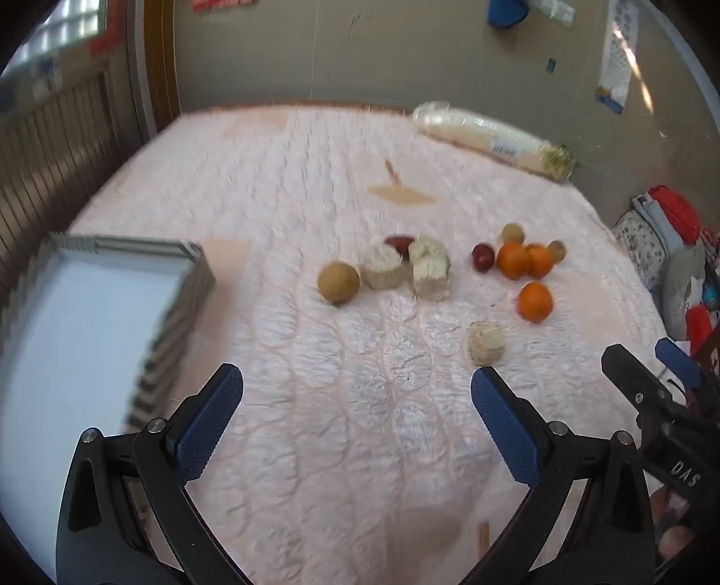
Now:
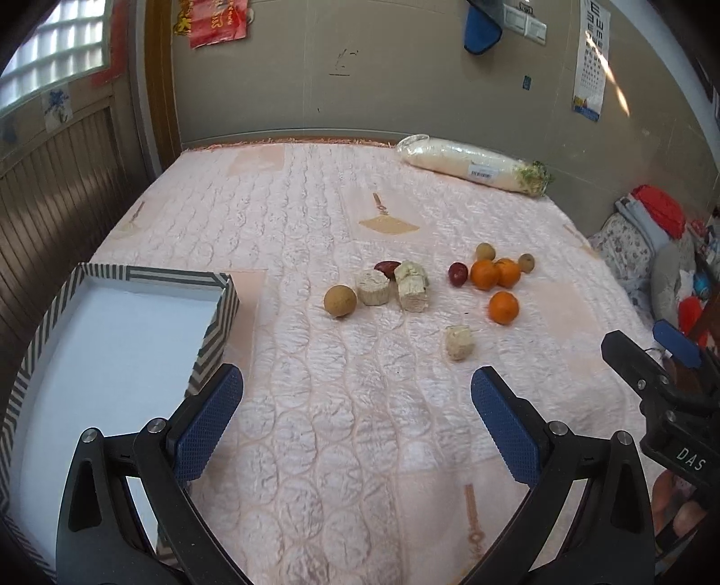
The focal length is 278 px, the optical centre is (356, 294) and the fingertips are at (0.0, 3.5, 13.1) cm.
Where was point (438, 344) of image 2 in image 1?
[459, 344]
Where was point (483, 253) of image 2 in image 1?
[511, 234]
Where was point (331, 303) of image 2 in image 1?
[327, 284]
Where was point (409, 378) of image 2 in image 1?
[422, 387]
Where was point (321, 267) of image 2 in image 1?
[318, 239]
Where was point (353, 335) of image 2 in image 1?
[352, 328]
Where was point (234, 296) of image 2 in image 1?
[206, 272]
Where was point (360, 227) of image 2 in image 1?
[368, 194]
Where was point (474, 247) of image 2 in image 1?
[500, 227]
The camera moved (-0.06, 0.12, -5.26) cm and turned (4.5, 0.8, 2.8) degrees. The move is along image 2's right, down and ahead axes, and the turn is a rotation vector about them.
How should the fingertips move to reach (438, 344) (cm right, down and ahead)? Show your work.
In image 1: (459, 344)
Lens distortion: too large to triangulate
Depth ≈ 22.8 cm
Right of the camera ≈ 7.0 cm
Down from the camera ≈ 4.3 cm
From the fingertips = (right, down, depth) - fingertips = (7.0, 4.3, 22.8) - (0.0, 3.5, 13.1) = (7.0, 0.8, 9.7) cm
Would closing now pinch that exact spot? no
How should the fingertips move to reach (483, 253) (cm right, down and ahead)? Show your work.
In image 1: (511, 234)
Lens distortion: too large to triangulate
Depth ≈ 30.1 cm
Right of the camera ≈ 15.1 cm
Down from the camera ≈ -4.9 cm
From the fingertips = (right, down, depth) - fingertips = (15.1, -4.9, 30.1) - (0.0, 3.5, 13.1) = (15.1, -8.4, 17.0) cm
Would closing now pinch that exact spot? no
